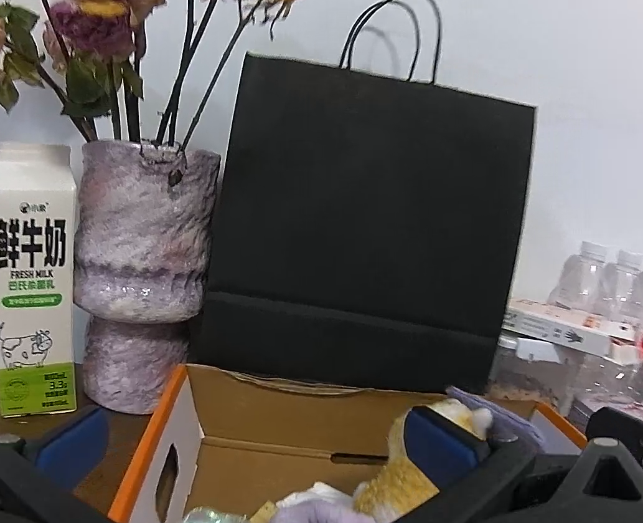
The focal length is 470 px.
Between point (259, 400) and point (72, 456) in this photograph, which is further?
point (259, 400)

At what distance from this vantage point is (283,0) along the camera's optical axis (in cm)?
23.7

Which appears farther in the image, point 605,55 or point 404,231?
point 605,55

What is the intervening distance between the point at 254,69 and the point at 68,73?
0.155 meters

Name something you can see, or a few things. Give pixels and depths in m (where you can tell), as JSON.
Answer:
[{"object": "yellow-and-white plush toy", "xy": [396, 485], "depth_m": 0.235}, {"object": "purple knitted cloth", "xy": [322, 522], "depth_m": 0.207}, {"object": "black paper bag", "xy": [365, 229], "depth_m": 0.364}, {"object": "open cardboard box", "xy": [191, 410]}, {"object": "milk carton", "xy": [32, 285], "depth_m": 0.313}]

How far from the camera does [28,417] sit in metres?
0.322

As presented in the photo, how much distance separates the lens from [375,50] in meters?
0.450

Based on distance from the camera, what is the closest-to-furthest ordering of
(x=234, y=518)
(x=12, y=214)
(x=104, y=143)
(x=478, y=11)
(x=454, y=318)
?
(x=234, y=518), (x=12, y=214), (x=104, y=143), (x=454, y=318), (x=478, y=11)

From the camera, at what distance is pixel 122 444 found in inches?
12.81

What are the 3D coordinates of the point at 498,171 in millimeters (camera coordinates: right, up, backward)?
(146, 74, -355)

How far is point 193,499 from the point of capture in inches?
10.96

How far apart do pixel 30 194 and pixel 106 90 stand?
107mm

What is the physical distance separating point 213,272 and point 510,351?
26.5cm

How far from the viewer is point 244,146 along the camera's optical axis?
1.155 feet

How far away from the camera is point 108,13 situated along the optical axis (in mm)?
242

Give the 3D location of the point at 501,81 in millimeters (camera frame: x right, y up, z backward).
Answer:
(203, 198, -460)

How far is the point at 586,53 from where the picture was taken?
0.457 meters

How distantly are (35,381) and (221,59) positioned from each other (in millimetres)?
352
